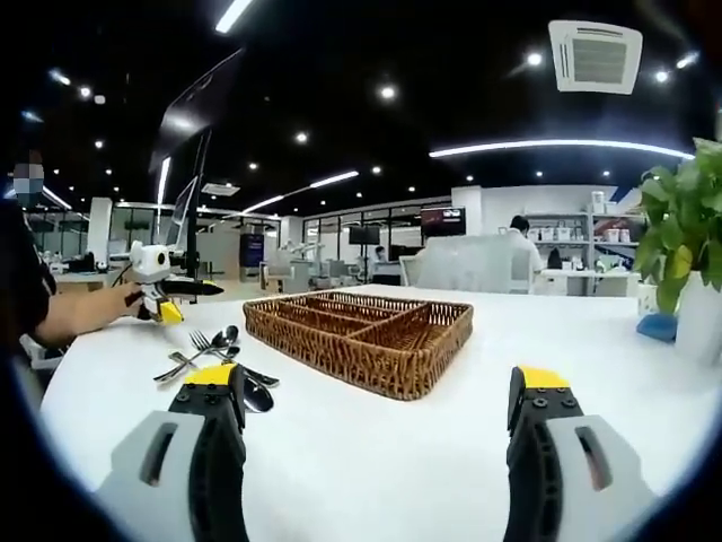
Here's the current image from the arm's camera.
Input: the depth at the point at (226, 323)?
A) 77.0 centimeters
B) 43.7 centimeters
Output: B) 43.7 centimeters
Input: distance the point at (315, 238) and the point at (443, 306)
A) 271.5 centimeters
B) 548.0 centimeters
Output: B) 548.0 centimeters
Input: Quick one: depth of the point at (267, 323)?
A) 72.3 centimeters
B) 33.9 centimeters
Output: B) 33.9 centimeters
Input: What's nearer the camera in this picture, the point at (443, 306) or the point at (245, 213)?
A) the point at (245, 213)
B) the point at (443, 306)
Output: B) the point at (443, 306)
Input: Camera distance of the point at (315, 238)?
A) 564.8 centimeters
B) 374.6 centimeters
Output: A) 564.8 centimeters
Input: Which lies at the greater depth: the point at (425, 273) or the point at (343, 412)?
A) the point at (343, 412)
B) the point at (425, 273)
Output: B) the point at (425, 273)
